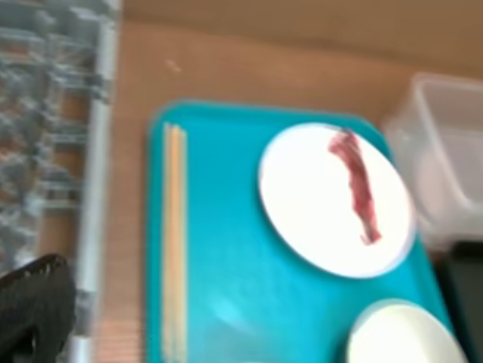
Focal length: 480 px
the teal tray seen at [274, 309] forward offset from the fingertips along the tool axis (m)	0.25
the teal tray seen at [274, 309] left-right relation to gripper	left
